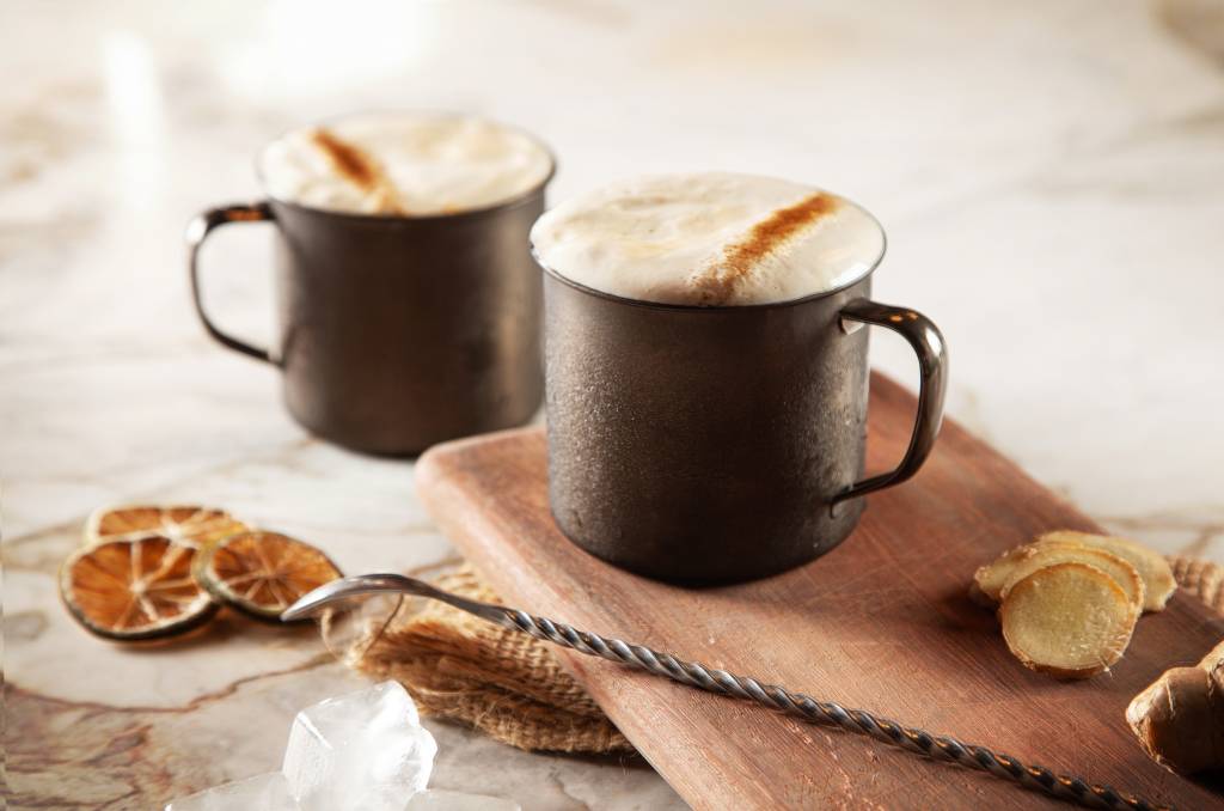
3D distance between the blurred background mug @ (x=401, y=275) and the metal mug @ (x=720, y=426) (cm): 13.9
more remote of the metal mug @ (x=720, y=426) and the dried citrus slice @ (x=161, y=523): dried citrus slice
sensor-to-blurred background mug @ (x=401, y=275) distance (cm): 62.5
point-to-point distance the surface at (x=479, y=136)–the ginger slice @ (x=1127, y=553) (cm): 23.8
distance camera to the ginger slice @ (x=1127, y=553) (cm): 55.4
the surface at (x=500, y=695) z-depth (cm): 54.7
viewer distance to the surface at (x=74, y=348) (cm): 74.0
